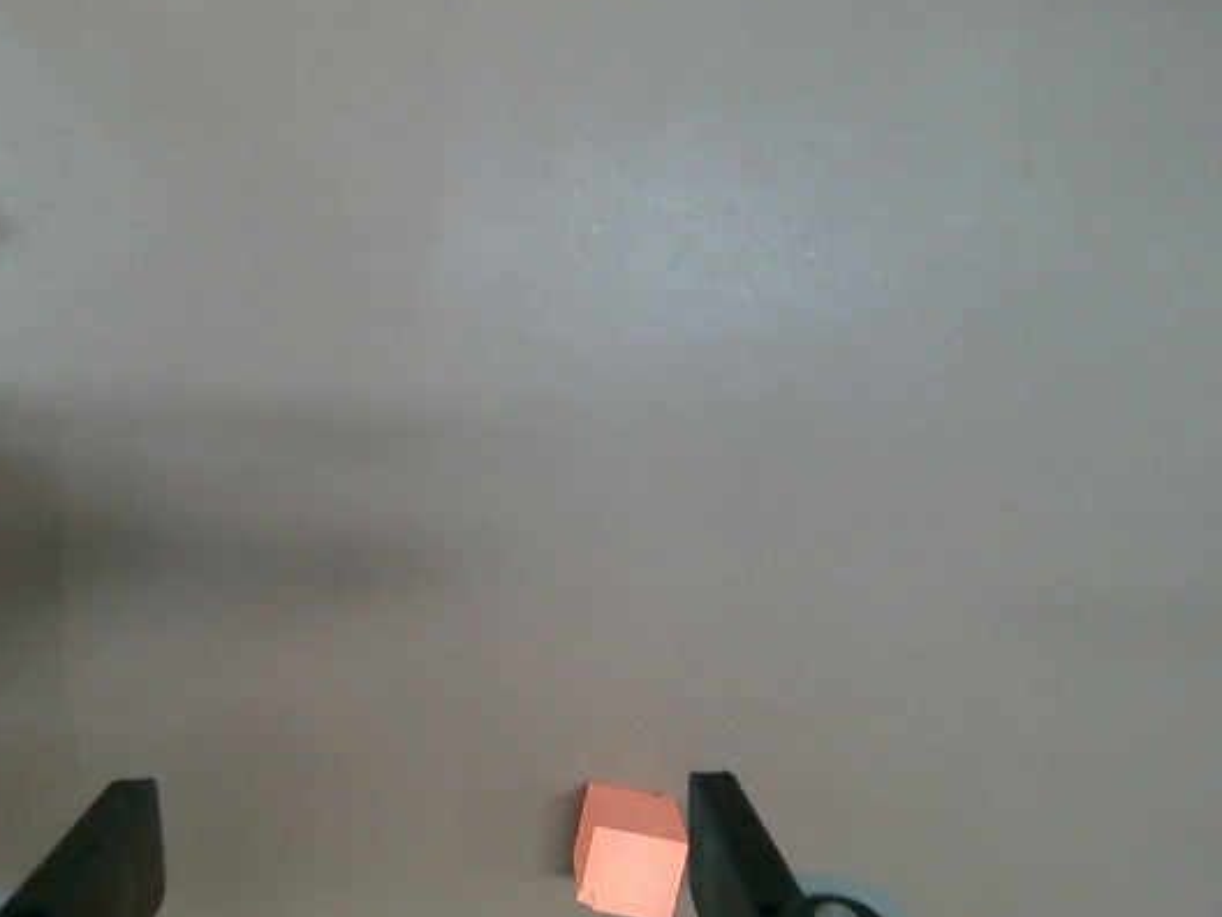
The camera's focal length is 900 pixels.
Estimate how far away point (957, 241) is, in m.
0.559
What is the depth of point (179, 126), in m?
0.561
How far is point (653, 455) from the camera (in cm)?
58.6
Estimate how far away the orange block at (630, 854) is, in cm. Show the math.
Physical span ≈ 7.7 cm
Endpoints: (619, 913), (642, 793)
Apparent span = sqrt((642 - 619)^2 + (913 - 793)^2) = 122 px
Distance from the camera = focal length * physical span / apparent span = 900 * 7.7 / 122 = 56.8 cm
